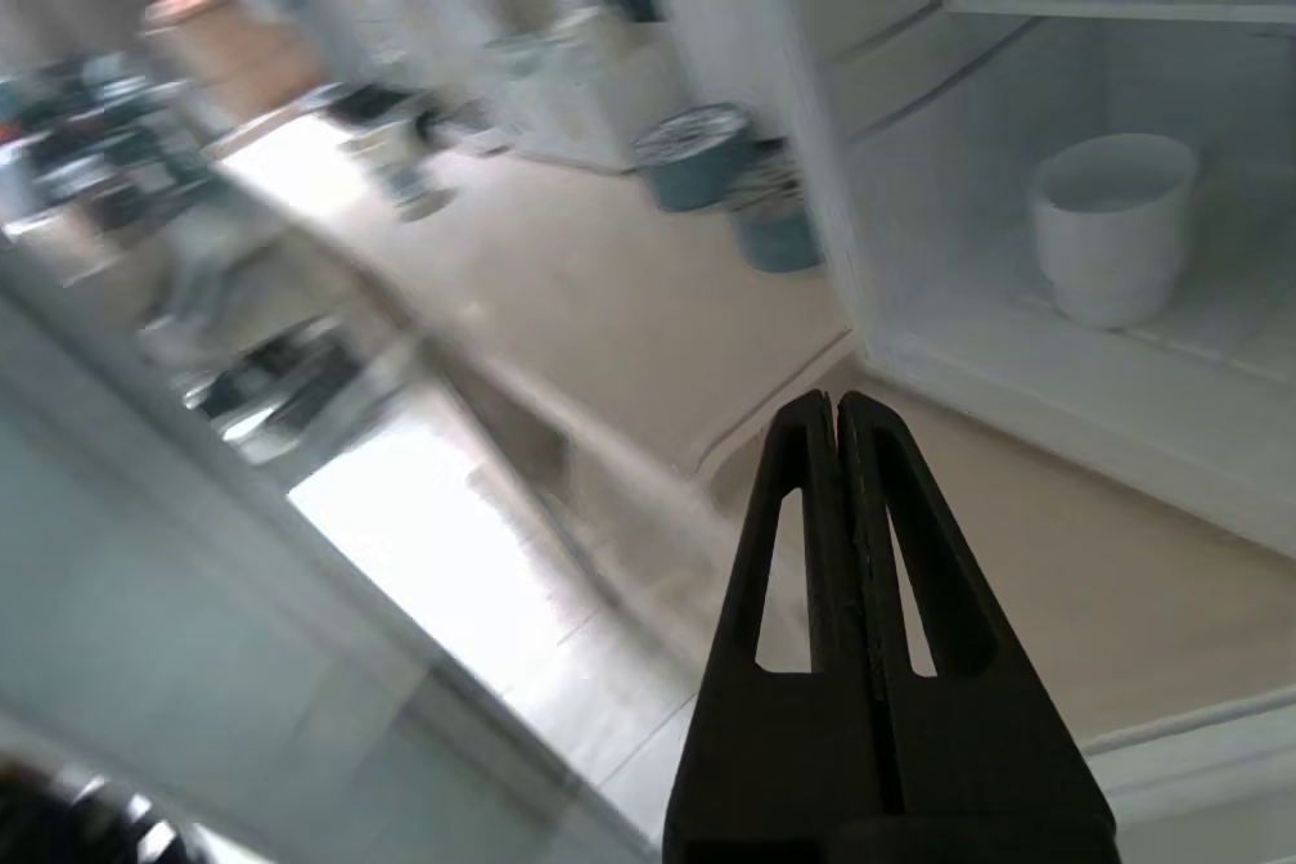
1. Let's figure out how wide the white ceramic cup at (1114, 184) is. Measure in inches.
Around 2.9 inches, I'd say.
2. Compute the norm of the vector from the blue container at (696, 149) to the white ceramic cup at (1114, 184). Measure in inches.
Approximately 20.1 inches.
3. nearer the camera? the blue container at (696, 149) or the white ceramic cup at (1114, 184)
The white ceramic cup, by the look of it.
